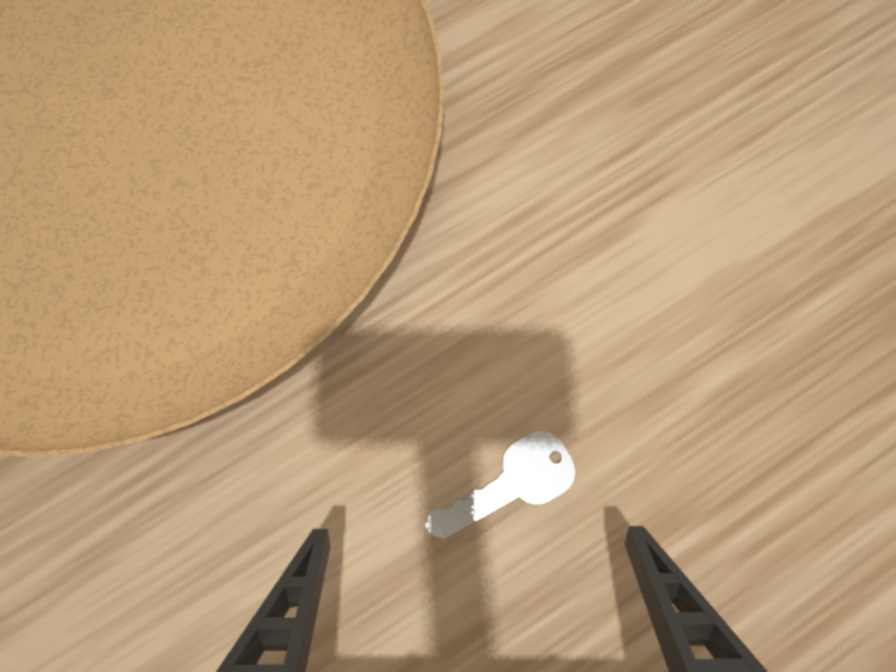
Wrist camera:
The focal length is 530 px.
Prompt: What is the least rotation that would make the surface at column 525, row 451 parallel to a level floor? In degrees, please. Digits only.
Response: 0

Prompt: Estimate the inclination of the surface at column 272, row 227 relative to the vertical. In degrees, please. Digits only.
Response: 90

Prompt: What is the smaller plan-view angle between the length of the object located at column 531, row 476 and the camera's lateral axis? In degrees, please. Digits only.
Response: 28

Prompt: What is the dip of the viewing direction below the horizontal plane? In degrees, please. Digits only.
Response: 75

